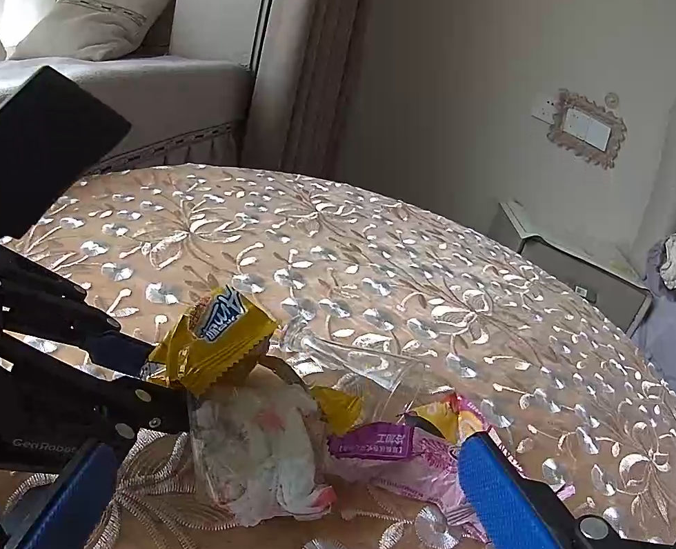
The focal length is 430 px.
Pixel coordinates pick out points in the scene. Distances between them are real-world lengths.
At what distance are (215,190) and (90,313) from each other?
0.308m

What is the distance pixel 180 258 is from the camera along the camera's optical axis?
313 millimetres

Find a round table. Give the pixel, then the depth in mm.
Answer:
(357, 258), 382 mm

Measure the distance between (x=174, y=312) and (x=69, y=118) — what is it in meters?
0.193

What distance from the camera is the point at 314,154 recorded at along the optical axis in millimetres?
1050

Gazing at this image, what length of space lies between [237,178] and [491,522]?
47.2 centimetres

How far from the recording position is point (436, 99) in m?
1.238

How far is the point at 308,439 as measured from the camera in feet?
0.507

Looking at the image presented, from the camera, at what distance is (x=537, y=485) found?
83mm

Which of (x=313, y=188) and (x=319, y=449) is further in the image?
(x=313, y=188)

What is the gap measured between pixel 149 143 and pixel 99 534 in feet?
2.001

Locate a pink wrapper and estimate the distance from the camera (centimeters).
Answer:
[399, 451], 17.3 centimeters

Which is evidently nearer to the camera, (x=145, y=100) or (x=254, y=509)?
(x=254, y=509)

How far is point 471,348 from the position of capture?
0.307 meters

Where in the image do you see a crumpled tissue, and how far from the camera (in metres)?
(261,458), 0.142 metres

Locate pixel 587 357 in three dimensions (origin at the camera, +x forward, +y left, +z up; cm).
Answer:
(34.7, -23.9, -7.0)

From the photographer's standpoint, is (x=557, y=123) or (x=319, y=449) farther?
(x=557, y=123)

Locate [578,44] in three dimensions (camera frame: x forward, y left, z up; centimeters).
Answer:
(105.3, -78.5, 75.3)

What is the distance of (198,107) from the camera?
73.2cm

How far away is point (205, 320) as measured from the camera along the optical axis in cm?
16.8
